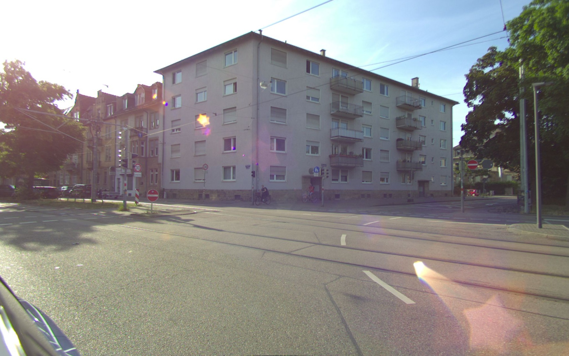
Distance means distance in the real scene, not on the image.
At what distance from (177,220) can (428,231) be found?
9308 mm

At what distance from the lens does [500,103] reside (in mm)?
21747

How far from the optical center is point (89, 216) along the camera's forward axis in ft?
47.2

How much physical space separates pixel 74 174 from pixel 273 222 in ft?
178

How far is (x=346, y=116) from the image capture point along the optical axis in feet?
114

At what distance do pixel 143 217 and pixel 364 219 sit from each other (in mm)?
9909

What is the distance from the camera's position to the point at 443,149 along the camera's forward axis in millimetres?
47620

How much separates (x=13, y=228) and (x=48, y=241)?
3849 millimetres

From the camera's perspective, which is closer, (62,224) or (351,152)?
(62,224)

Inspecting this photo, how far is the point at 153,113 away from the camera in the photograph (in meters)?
38.4

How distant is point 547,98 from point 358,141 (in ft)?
70.7

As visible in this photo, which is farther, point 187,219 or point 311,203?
point 311,203

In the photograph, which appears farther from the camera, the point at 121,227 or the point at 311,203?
the point at 311,203

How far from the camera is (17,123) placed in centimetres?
2482

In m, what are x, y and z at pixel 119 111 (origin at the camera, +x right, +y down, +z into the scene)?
(-24.15, -9.60, 44.48)

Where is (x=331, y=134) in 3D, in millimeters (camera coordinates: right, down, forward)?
(5815, -4655, 33483)

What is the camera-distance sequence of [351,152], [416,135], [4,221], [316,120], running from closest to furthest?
[4,221] < [316,120] < [351,152] < [416,135]

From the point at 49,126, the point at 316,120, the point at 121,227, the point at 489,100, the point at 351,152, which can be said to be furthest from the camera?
the point at 351,152

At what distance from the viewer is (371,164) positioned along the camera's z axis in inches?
1481

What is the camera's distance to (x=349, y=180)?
116ft

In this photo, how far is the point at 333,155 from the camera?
32896mm

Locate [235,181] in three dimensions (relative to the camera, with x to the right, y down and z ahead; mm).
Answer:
(-4390, 461, 29061)

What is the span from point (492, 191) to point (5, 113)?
251 ft
